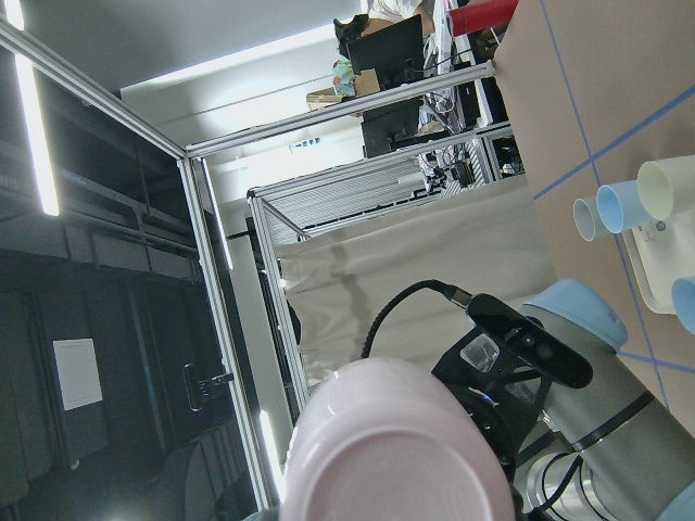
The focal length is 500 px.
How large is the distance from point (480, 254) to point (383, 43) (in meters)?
0.969

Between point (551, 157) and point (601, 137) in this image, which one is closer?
point (601, 137)

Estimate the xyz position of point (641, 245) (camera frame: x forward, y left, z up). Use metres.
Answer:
(0.869, -0.506, 0.023)

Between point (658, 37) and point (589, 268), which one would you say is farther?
point (589, 268)

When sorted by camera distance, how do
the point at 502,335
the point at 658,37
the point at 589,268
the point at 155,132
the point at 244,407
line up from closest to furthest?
the point at 502,335 < the point at 658,37 < the point at 589,268 < the point at 155,132 < the point at 244,407

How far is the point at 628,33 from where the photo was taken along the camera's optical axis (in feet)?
2.450

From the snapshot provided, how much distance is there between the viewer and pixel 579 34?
887 millimetres

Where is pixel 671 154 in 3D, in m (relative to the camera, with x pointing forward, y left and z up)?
(0.720, -0.464, 0.150)

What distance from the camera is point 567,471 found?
54.0cm

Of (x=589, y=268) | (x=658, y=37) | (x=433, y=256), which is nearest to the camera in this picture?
(x=658, y=37)

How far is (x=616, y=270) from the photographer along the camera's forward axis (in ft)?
3.242

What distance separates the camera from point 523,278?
1.921 m

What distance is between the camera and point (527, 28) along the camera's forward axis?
3.625ft

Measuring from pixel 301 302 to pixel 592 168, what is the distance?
1258mm

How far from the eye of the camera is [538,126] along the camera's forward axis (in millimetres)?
1196

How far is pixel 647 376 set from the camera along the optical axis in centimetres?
97.5

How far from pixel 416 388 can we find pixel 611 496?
36.4 centimetres

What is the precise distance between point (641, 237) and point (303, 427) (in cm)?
84.2

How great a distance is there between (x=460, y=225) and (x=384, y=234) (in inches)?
11.66

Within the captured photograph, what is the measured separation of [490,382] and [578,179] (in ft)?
2.580

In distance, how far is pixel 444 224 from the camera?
76.82 inches

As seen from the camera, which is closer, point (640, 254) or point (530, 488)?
point (530, 488)

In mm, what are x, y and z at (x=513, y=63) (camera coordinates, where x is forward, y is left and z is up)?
(1251, -409, 488)
